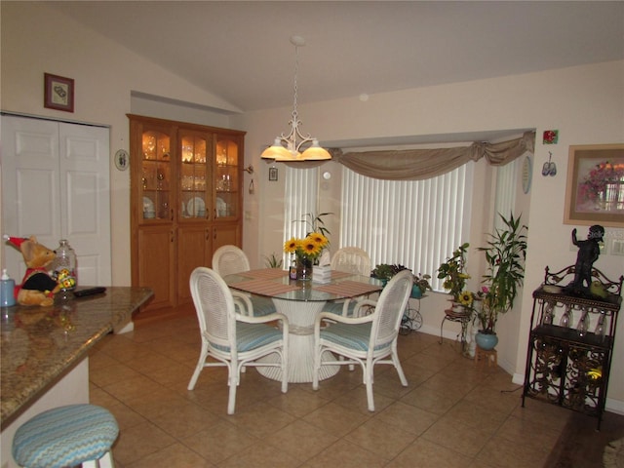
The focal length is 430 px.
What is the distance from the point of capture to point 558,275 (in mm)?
3184

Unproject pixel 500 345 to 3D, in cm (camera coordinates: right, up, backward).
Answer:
(169, -100, -385)

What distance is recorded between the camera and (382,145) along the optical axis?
186 inches

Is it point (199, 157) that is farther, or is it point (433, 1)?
point (199, 157)

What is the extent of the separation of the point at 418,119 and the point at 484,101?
0.59m

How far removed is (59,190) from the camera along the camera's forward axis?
3840 millimetres

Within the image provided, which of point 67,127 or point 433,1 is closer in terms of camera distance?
point 433,1

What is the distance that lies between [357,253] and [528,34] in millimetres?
2206

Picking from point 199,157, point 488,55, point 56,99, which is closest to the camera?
point 488,55

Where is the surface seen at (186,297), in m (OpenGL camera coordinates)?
(-1.45, -0.74, -4.98)

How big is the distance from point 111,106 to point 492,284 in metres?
3.84

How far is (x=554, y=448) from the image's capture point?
101 inches

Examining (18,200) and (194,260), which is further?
(194,260)

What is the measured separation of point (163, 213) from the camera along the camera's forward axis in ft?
15.4

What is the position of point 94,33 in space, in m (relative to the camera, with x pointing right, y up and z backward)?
(-1.99, 1.83, -3.92)

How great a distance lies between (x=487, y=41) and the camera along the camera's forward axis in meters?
2.94

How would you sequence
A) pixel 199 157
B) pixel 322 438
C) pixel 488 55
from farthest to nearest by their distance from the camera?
1. pixel 199 157
2. pixel 488 55
3. pixel 322 438

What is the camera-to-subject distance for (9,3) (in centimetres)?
339

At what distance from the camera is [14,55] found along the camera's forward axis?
3455mm

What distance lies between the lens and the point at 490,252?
160 inches

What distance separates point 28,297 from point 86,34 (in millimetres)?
2965

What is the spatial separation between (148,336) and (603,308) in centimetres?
384

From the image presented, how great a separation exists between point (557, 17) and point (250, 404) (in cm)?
315
